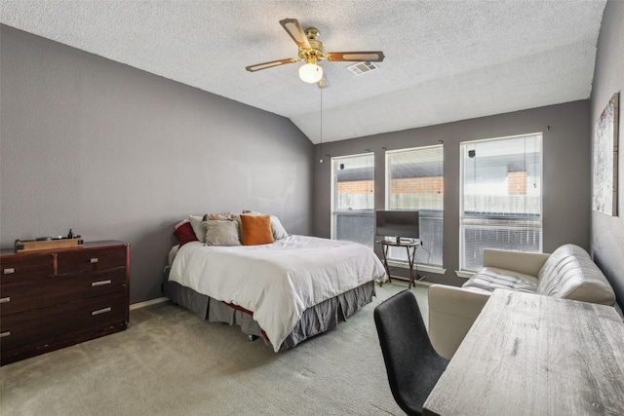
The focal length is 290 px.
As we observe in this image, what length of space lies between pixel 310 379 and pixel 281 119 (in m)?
4.25

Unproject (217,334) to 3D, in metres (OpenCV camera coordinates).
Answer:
(-0.90, 1.22, 2.79)

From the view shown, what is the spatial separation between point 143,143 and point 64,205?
3.45 feet

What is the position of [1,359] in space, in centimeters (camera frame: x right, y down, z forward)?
(-234, 115, 219)

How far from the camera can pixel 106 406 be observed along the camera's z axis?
1.79 m

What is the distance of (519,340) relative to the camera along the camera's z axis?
41.4 inches

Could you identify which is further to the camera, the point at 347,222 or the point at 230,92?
the point at 347,222

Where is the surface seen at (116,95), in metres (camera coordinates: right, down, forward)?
(-2.21, -1.26, 3.28)

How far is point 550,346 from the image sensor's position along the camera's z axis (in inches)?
39.8

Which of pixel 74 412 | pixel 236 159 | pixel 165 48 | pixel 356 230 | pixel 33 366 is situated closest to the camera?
pixel 74 412

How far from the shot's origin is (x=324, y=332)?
284 cm

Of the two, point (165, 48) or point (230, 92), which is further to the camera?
point (230, 92)

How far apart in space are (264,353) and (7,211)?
8.64ft

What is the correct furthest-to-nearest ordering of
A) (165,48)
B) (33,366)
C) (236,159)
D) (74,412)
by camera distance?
(236,159), (165,48), (33,366), (74,412)

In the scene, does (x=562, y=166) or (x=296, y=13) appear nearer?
(x=296, y=13)

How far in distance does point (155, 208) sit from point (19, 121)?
1.44 m

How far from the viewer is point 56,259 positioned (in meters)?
2.44

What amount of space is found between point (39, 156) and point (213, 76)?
196cm

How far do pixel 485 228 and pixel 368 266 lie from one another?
2.04 m

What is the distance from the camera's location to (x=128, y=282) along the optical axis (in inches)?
114

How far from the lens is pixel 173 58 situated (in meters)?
3.16

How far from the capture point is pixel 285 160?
208 inches

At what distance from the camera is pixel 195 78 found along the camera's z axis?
3.66 meters
